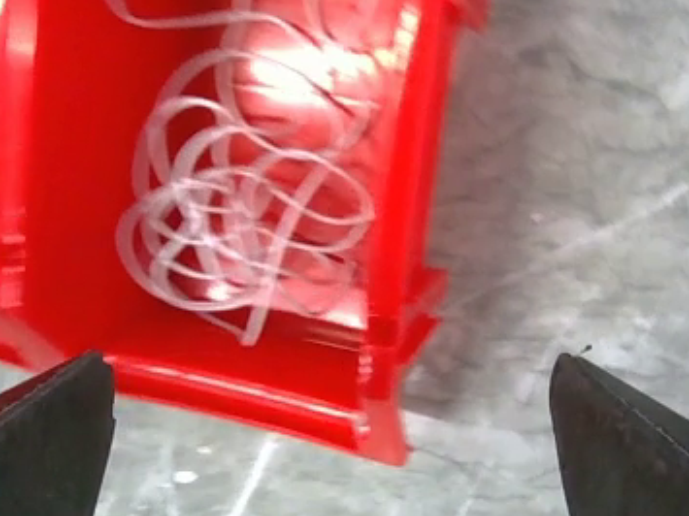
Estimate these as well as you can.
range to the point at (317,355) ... 264 mm
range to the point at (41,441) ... 115 mm
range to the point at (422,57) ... 178 mm
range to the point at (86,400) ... 134 mm
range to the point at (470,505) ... 269 mm
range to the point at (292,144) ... 268 mm
